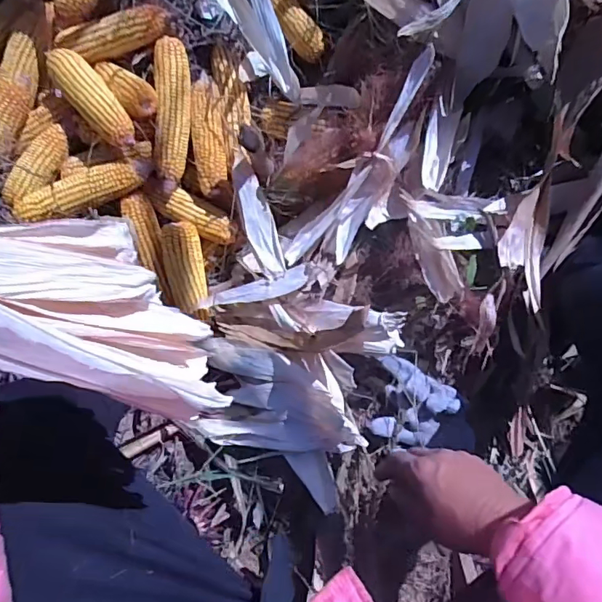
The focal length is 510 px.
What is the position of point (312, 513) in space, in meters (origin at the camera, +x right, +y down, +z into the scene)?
(0.015, 0.283, 0.679)

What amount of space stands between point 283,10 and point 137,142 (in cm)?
32.7

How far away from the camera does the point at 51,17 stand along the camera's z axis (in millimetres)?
735

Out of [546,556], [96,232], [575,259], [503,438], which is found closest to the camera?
[96,232]

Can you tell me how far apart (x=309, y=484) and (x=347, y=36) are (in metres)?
0.648

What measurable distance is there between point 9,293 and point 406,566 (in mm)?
667

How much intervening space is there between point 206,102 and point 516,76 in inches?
17.48

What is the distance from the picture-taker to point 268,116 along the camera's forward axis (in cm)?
77.8

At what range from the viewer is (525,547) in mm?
316

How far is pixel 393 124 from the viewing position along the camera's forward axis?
671mm

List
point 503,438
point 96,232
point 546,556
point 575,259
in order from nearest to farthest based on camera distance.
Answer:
point 96,232 → point 546,556 → point 575,259 → point 503,438

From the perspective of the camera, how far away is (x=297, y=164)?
74.8cm

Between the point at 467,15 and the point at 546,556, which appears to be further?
the point at 467,15

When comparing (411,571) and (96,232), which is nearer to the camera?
(96,232)

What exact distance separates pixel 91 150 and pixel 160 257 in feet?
0.625

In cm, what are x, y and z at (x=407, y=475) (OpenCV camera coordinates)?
(8.6, 14.1, 41.1)

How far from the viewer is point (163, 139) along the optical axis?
719 mm

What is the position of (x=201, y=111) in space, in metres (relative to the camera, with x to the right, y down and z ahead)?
(-0.144, -0.273, 0.736)

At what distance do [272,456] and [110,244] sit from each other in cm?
53.0

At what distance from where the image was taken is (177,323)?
28.6cm

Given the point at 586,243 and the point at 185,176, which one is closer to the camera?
the point at 586,243

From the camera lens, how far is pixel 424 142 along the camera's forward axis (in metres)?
0.704

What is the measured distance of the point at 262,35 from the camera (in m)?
0.749
